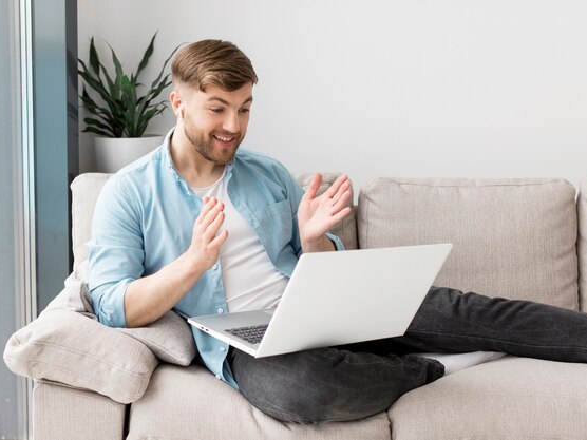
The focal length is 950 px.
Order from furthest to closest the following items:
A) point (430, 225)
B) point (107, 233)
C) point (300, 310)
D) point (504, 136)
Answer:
point (504, 136)
point (430, 225)
point (107, 233)
point (300, 310)

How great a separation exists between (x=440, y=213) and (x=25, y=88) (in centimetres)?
134

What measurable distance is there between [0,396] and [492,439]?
1.53 m

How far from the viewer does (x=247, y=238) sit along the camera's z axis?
2371mm

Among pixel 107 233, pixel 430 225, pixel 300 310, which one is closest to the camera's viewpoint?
pixel 300 310

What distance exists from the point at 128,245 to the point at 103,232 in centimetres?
7

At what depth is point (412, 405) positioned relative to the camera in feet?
6.76

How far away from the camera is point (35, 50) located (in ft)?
9.76

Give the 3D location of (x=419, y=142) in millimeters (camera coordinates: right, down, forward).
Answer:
(444, -271, 3339)

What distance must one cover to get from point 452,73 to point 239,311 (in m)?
1.41

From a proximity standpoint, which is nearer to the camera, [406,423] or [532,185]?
[406,423]

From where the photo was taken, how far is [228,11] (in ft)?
10.9

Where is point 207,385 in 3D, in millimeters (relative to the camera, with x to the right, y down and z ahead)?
(-191, 368, 2111)

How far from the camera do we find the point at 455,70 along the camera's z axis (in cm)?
329

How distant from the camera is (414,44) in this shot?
328 centimetres

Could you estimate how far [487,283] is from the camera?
2658 millimetres

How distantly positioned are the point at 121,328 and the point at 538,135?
5.85 ft

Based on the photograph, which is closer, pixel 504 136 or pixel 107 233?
pixel 107 233

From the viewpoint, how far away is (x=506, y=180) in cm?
278

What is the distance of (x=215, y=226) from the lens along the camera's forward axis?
203 cm

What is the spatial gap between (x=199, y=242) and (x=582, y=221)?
125 centimetres

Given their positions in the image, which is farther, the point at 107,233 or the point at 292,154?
the point at 292,154

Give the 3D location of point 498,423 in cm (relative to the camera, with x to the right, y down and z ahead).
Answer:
(44, 44, 204)
